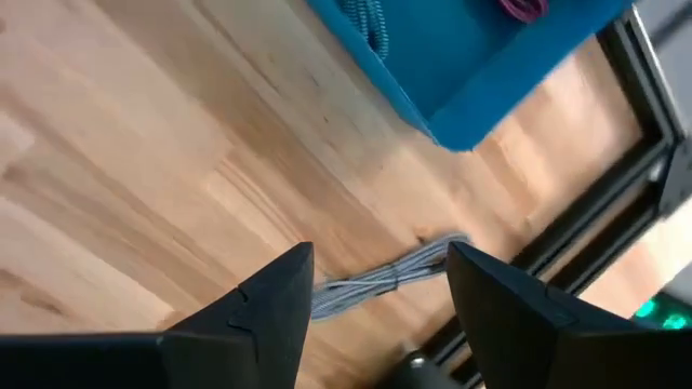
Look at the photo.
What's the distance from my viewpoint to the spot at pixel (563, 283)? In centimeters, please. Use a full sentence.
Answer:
From the viewpoint of this photo, the spot at pixel (563, 283) is 34.9cm away.
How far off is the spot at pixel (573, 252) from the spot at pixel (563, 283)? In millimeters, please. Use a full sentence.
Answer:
Measured point to point, the spot at pixel (563, 283) and the spot at pixel (573, 252) are 33mm apart.
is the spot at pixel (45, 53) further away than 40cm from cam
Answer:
Nope
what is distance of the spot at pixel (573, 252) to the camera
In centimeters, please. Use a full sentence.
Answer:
The depth of the spot at pixel (573, 252) is 34.7cm.
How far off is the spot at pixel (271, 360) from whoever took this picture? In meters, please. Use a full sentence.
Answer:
The estimated depth of the spot at pixel (271, 360) from the camera is 0.067m.
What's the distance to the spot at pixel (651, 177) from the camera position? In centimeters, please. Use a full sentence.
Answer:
Looking through the camera, the spot at pixel (651, 177) is about 33.5cm away.
